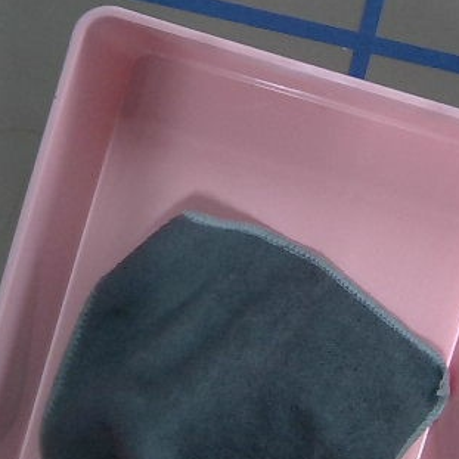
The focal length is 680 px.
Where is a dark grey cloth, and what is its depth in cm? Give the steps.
Location: (230, 366)
Edges: (67, 352), (434, 352)
Size in the image = 434 - 67 = 367 px
Real size ~ 20.8 cm
Distance = focal length * real size / size in the image = 680 * 20.8 / 367 = 38.5 cm
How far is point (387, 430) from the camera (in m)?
0.391
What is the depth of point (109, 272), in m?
0.381
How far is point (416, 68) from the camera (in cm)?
38.3
